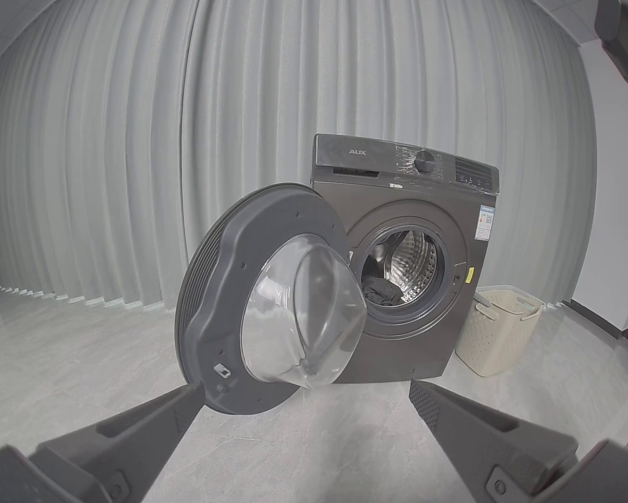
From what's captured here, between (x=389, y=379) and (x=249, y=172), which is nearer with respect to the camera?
(x=389, y=379)

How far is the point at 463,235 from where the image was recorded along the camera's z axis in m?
0.60

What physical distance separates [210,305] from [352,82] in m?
1.18

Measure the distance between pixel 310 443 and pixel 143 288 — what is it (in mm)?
1237

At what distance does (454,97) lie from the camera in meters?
0.94

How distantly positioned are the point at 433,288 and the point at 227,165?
1040 mm

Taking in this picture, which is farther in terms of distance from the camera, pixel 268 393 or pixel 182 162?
pixel 182 162

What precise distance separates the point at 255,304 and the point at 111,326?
129.4cm

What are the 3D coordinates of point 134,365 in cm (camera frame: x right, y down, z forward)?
(-78.3, 48.1, 68.3)

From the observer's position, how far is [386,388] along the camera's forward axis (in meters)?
0.73

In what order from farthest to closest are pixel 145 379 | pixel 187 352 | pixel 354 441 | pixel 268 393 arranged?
pixel 145 379 > pixel 354 441 > pixel 268 393 > pixel 187 352

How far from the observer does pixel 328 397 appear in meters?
0.68

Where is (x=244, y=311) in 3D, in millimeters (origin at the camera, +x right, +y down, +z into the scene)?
(-95, 81, 279)

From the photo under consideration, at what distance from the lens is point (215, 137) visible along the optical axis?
36.71 inches

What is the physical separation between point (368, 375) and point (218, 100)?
1376mm

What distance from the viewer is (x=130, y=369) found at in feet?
2.14

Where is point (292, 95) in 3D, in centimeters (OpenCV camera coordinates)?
(-9.3, -75.5, 93.1)

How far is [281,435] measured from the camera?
1.700ft

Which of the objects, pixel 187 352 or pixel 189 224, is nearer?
pixel 187 352

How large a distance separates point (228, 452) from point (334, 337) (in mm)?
516

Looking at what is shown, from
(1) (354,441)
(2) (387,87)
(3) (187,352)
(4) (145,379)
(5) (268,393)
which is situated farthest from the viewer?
(2) (387,87)

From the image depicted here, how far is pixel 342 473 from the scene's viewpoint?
0.41m

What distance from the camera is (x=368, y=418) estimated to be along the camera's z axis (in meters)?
0.59
